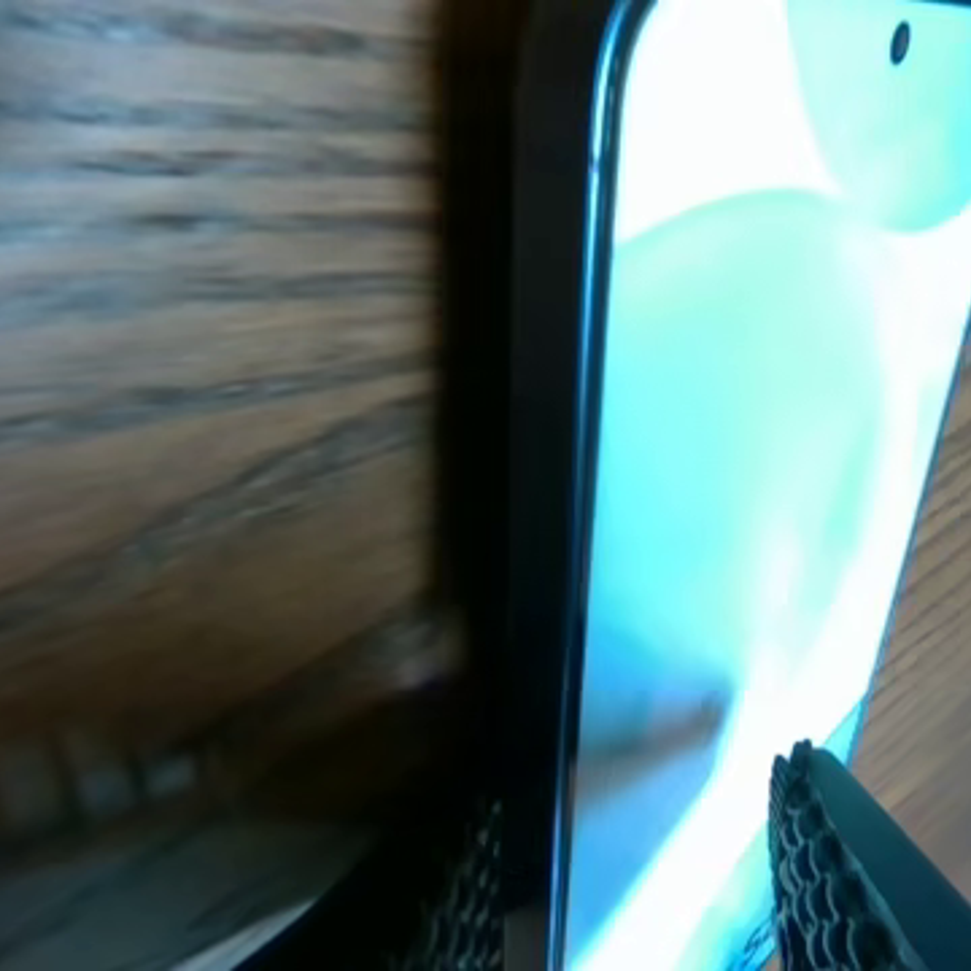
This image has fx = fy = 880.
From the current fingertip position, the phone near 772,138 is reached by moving 13 mm to the right, 66 mm up and 4 mm forward.
